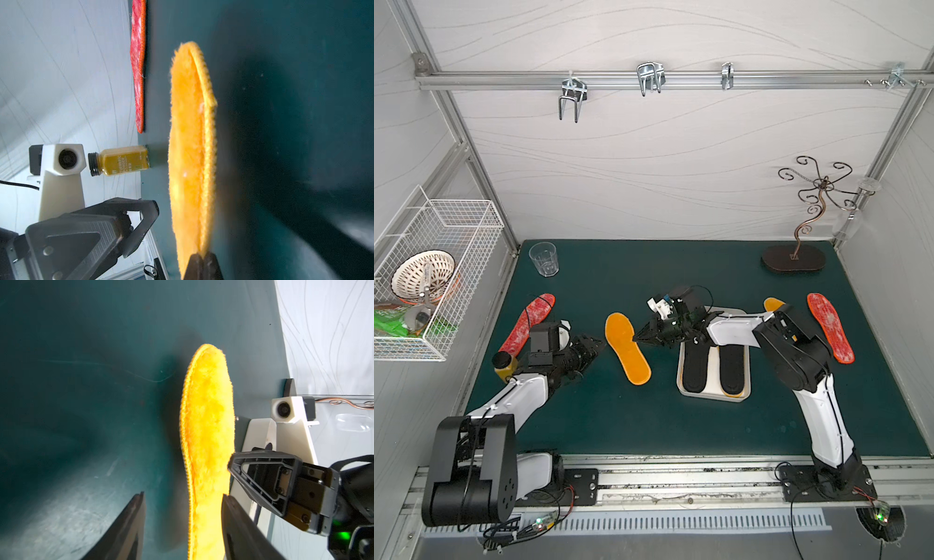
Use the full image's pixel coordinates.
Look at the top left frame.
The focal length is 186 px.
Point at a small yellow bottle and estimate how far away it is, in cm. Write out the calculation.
Pixel: (118, 160)
Endpoints: (117, 148), (120, 173)
Span in the image = sqrt((120 - 117)**2 + (173 - 148)**2) = 25 px
Physical span ~ 4.5 cm
Depth = focal length * physical span / span in the image = 186 * 4.5 / 25 = 33.5 cm
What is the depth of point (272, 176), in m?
0.10
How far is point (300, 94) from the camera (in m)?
0.08
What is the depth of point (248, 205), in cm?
12.1
